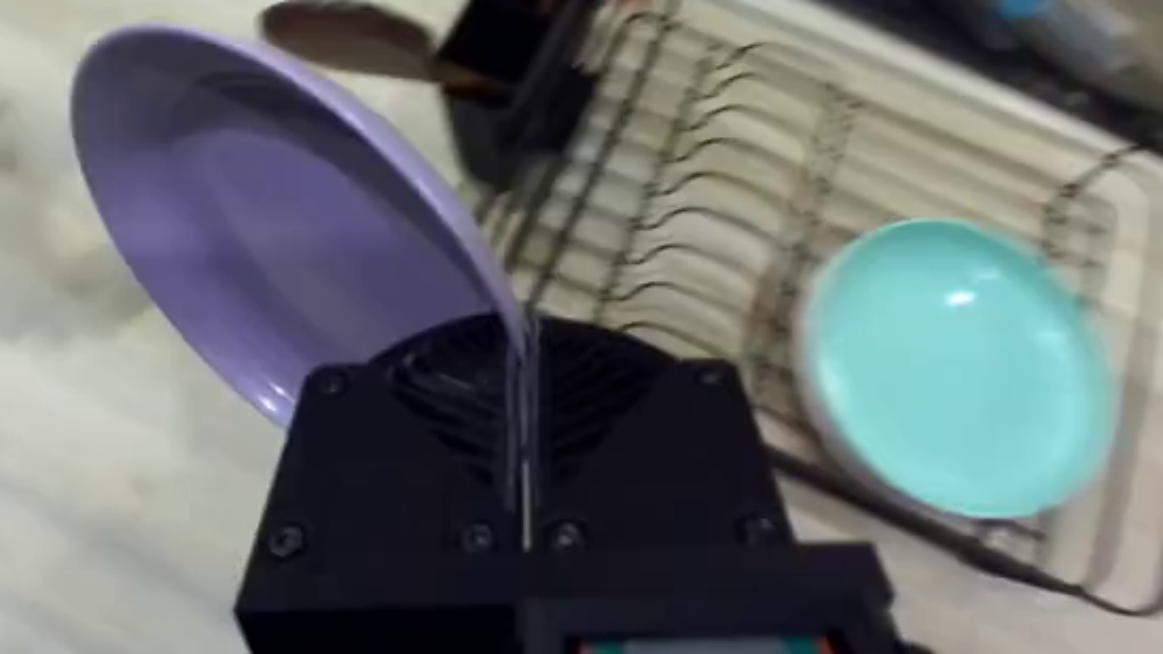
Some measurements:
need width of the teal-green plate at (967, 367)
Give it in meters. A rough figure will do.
Best guess: 0.19 m.
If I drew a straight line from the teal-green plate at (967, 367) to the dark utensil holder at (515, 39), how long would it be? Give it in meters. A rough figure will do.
Roughly 0.34 m.
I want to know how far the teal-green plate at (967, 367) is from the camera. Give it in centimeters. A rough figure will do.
Looks like 47 cm.
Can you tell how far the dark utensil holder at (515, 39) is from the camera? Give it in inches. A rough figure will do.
That's 19 in.
